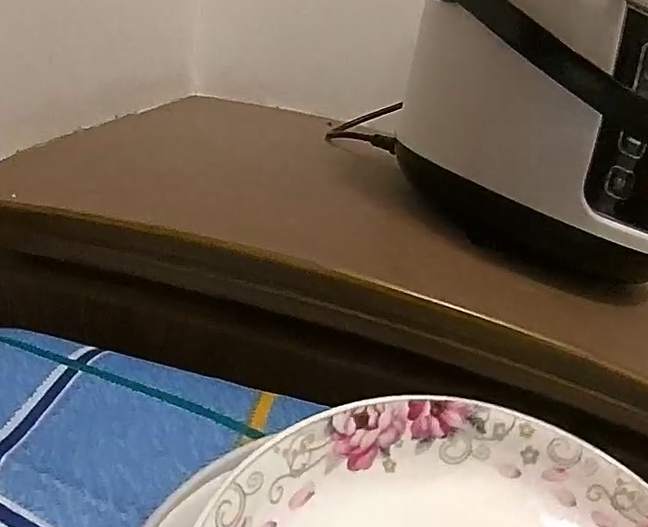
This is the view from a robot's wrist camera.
[request] Which is closer to the camera if you compare the surface at (363, 497) and the surface at (300, 154)?
[reply] surface at (363, 497)
[request] ok so the surface at (376, 21) and the surface at (626, 361), which one is further away from the camera in this shot
[reply] surface at (376, 21)
[request] Find the distance between the rice cooker at (552, 91) and the camera. Report lengths in cm.
[reply] 26.5
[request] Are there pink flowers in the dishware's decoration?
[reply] Yes, there are pink flowers on its rim.
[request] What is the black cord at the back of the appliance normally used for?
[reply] It is normally used to supply the appliance with electricity.
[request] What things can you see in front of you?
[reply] I can see a silver and black kitchen appliance with a cord, a brown surface, a blue patterned cloth, and floral dishware.
[request] What's the depth of the surface at (166, 469) in this frame? Report lengths in cm.
[reply] 17.6
